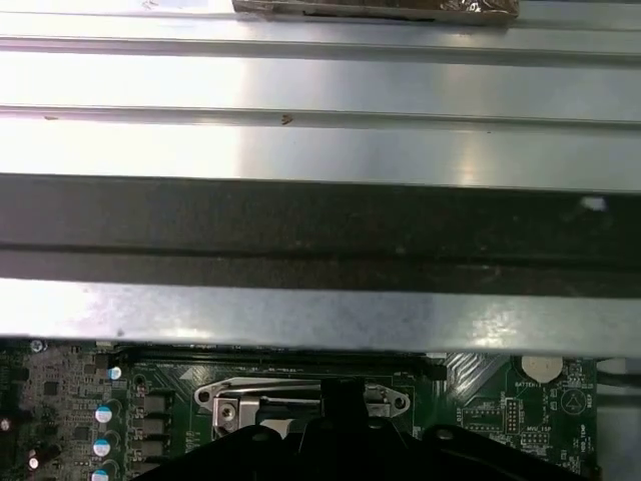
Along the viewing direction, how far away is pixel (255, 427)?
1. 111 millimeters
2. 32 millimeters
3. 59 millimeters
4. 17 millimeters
1
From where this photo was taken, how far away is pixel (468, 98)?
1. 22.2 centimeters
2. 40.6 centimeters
1
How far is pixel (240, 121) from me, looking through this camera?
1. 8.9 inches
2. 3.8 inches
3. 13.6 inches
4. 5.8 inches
1
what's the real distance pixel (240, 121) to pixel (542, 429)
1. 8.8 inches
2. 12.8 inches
1
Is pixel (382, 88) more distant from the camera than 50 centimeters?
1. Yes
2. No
2
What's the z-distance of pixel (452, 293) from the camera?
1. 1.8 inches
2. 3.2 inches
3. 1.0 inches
1
